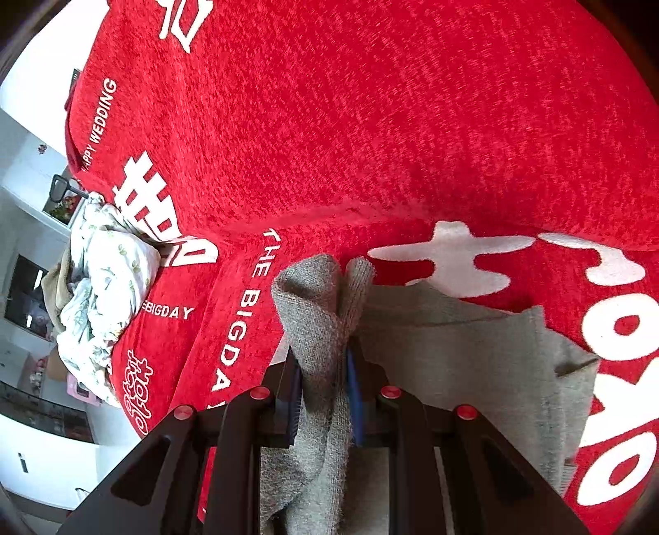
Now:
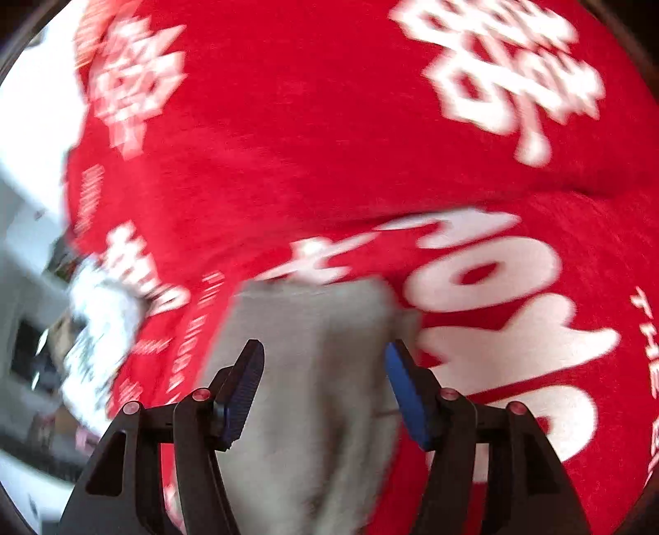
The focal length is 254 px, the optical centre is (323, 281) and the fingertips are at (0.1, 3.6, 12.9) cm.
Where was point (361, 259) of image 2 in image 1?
[525, 273]
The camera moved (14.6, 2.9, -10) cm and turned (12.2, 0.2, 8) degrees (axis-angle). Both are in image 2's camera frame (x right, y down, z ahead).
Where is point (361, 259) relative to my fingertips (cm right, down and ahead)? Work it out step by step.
Match in image 1: (525, 273)
Lens distortion: too large to triangulate
Estimated depth ≈ 28.4 cm
Right of the camera = (x - centre x) · depth / focal length = (361 - 323) · 28.4 / 254 = 4.2 cm
Down from the camera = (y - centre y) · depth / focal length = (259 - 281) · 28.4 / 254 = -2.5 cm
From the fingertips = (right, down, depth) - fingertips = (4.2, -2.5, 28.4) - (0.1, 3.6, 12.9) = (4.1, -6.1, 15.5) cm
Between the fingers? no
